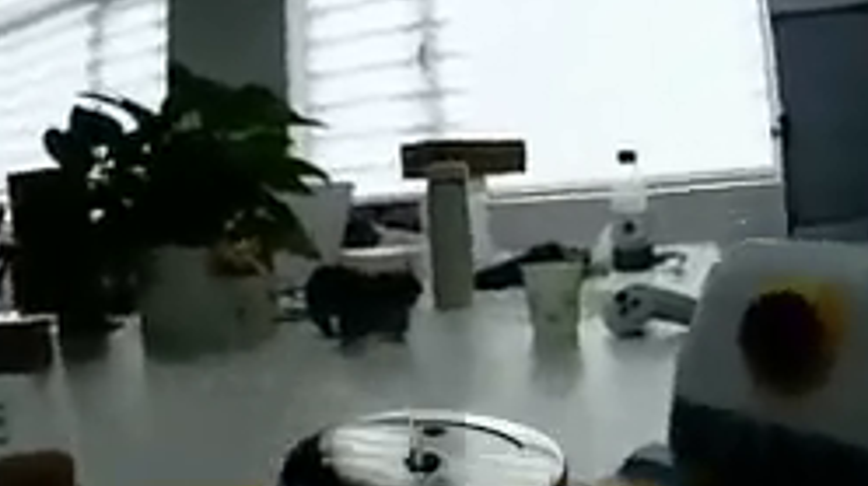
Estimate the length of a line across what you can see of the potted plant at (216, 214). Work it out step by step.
Actual size ≈ 32.6 cm
Edges: (161, 104), (272, 326)
Size in pixels = √((272 - 161)² + (326 - 104)²) = 248 px
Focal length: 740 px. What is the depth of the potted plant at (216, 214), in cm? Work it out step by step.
Distance = focal length · actual size / size in pixels = 740 · 32.6 / 248 = 97.3 cm
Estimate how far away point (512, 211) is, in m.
2.394
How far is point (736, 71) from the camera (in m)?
2.130
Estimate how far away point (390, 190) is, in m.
2.612
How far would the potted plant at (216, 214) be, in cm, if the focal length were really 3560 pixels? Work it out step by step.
Distance = focal length · actual size / size in pixels = 3560 · 32.6 / 248 = 468.0 cm
